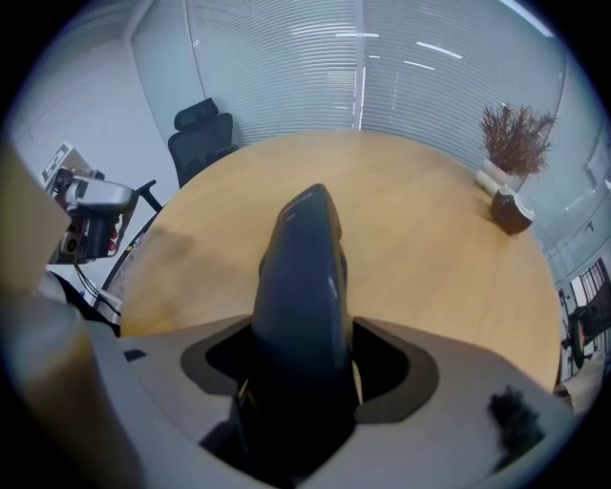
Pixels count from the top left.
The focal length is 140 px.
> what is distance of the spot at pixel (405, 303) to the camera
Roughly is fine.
around 11 cm
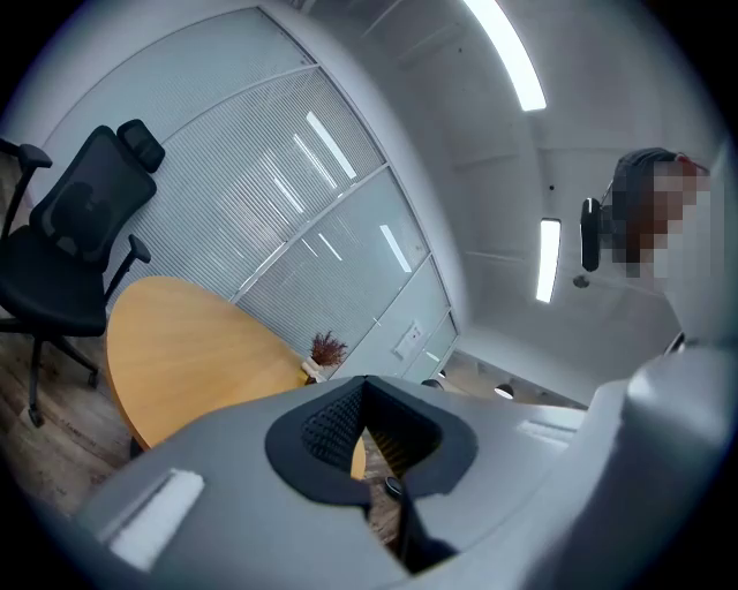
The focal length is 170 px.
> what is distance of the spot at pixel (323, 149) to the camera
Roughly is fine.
around 104 cm
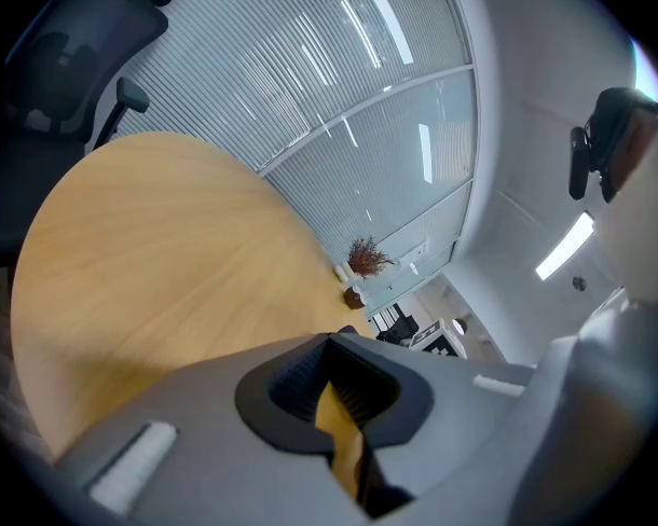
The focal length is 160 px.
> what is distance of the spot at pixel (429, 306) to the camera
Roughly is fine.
around 390 cm
